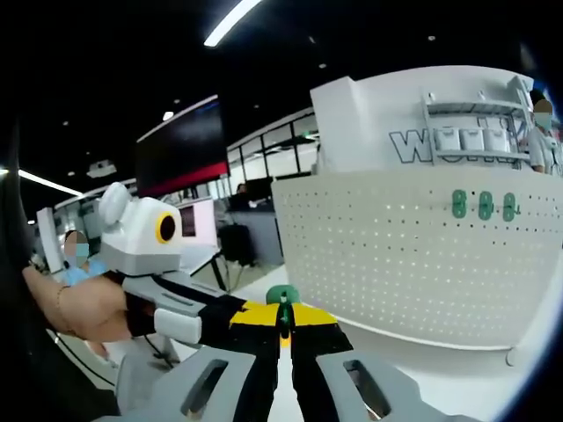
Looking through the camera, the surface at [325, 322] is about 0.3 feet away.
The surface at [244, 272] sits 8.2 feet from the camera.
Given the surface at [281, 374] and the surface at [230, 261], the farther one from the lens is the surface at [230, 261].
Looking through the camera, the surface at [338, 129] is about 8.1 feet away.
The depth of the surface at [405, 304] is 0.9 feet.
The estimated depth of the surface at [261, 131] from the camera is 14.6 feet.
